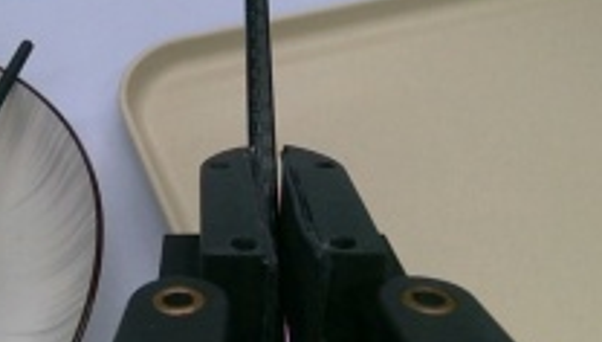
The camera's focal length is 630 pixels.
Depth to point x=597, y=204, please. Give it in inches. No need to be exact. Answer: 10
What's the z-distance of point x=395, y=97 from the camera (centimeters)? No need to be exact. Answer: 26
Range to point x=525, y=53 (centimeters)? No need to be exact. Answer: 30
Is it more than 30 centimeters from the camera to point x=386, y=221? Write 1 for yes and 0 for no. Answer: 0
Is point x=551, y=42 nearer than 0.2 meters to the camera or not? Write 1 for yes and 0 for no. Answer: 0
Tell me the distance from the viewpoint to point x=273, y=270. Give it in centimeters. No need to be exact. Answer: 8
